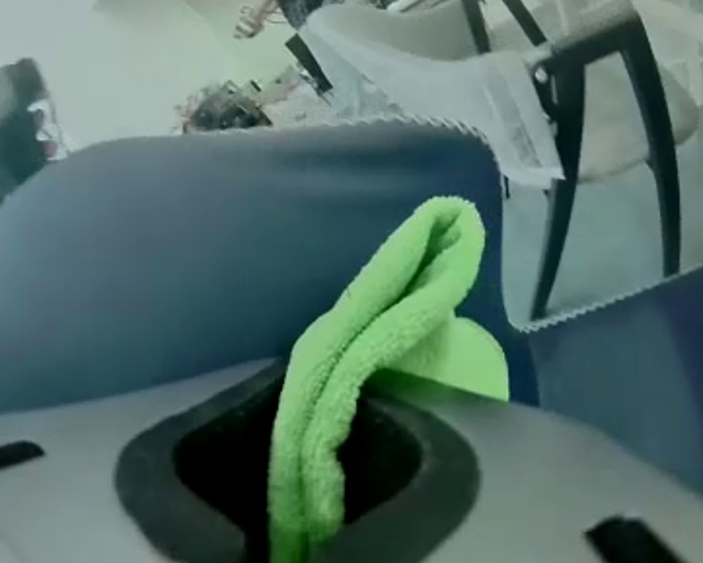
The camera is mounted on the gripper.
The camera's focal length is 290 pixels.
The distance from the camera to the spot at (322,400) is 86 mm.
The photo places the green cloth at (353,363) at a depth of 84 mm.
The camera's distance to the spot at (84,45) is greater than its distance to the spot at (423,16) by 780 mm.
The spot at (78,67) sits 1255 mm from the camera.
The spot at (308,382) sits 85 mm from the camera.
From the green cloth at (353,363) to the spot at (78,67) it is 2863 mm.
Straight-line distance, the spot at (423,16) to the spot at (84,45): 2717 mm.
